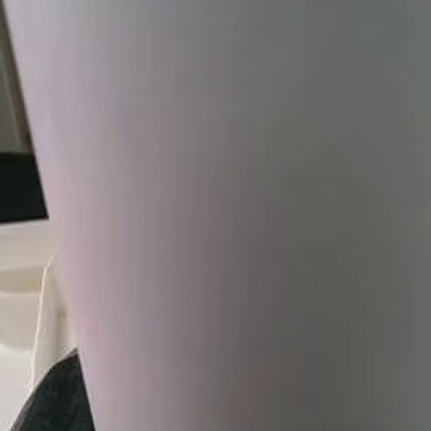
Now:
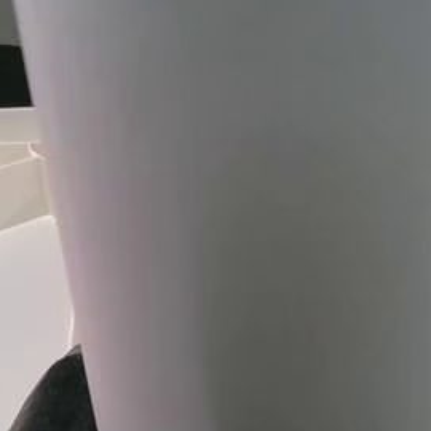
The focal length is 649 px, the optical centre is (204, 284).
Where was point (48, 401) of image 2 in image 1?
on the gripper
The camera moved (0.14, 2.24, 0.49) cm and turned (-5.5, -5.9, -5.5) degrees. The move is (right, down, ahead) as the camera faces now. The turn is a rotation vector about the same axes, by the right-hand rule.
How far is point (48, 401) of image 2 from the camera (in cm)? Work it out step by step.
Match in image 1: it moves with the camera, so can't triangulate
Depth by eye ≈ 6.8 cm
